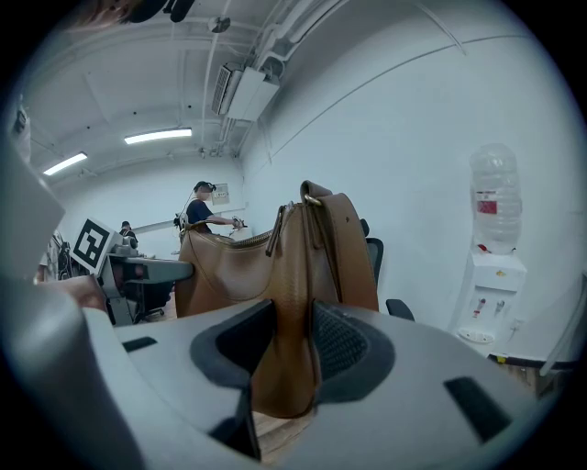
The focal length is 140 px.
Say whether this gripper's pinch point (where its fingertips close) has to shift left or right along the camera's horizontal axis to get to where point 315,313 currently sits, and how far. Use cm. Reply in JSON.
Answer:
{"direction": "right", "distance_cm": 2.3}

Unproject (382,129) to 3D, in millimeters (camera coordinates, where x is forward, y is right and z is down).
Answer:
(764, 647, -754)

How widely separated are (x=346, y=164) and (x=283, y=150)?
1.095m

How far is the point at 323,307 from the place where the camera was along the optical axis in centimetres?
9.0

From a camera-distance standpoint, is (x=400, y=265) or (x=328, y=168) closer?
(x=400, y=265)

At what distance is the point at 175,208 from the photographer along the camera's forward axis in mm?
2692

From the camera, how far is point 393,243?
90.7 centimetres

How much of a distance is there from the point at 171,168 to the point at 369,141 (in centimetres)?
402.6

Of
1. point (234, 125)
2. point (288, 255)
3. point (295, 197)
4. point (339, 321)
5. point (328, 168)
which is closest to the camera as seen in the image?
point (339, 321)

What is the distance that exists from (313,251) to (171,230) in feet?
12.606

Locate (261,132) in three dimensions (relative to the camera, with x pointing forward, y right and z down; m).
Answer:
(2.159, -0.589, -1.834)

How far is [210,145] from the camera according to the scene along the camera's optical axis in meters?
2.667

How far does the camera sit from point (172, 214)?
266.4cm

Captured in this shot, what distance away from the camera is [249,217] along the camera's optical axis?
136.12 inches

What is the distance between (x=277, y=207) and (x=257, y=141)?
4.852 ft

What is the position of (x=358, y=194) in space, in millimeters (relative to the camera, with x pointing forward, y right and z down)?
(1079, 539, -329)

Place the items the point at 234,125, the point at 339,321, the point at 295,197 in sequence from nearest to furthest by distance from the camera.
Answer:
the point at 339,321
the point at 295,197
the point at 234,125

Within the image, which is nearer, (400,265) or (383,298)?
(400,265)

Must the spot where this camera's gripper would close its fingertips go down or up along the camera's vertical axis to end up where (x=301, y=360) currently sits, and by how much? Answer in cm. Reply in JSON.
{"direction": "down", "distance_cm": 5.7}

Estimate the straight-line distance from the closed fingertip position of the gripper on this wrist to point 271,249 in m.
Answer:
0.042

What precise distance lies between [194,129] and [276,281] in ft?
11.129

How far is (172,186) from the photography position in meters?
2.609

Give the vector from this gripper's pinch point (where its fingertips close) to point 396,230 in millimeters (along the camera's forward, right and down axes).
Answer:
(764, 753, -70)

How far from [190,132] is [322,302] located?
289.6 centimetres

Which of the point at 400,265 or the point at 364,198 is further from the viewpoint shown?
the point at 364,198

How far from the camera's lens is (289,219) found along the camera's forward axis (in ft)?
0.356

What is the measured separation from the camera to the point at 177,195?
2.693 m
